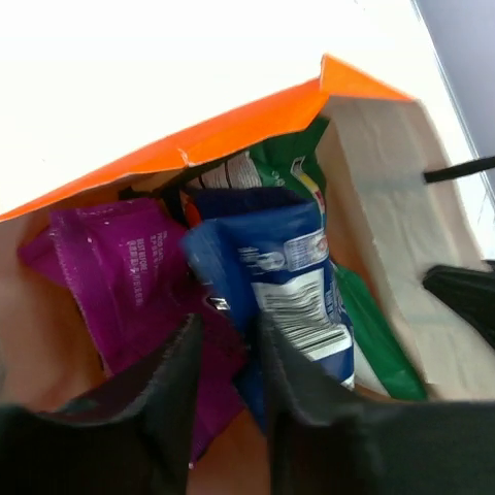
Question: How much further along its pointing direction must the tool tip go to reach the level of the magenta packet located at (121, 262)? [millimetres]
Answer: 34 mm

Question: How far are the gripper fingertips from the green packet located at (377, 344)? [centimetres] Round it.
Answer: 10 cm

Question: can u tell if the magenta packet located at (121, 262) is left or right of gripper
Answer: left

